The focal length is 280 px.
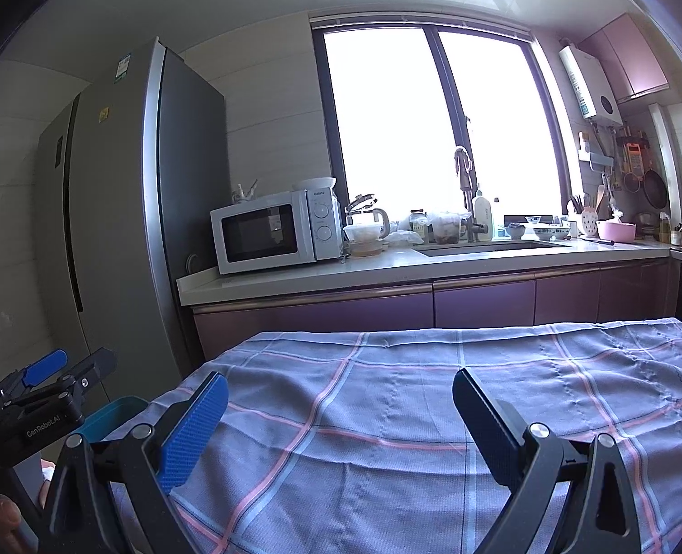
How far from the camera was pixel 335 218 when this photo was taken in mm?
913

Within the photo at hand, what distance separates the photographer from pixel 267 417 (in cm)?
28.5

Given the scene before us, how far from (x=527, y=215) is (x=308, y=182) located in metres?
1.167

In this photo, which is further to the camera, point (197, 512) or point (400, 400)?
point (400, 400)

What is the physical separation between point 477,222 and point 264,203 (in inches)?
35.60

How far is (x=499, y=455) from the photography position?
0.205 ft

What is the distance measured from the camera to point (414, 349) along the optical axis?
0.410m

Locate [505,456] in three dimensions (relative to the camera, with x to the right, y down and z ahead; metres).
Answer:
(0.050, 0.053, 0.060)

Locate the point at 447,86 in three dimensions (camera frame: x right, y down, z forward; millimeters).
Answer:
(592, -1079, 1201)

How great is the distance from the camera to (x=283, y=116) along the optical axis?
3.913 feet

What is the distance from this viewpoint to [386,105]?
4.140ft

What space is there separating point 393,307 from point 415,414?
1.543 feet

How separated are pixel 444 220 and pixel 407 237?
7.40 inches

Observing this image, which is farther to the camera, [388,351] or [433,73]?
[433,73]

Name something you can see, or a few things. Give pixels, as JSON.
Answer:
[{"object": "teal bin", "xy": [110, 416]}]

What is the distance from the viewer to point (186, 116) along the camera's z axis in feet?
2.721

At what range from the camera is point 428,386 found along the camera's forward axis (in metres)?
0.313

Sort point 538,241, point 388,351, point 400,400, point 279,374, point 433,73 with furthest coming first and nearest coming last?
point 433,73 → point 538,241 → point 388,351 → point 279,374 → point 400,400
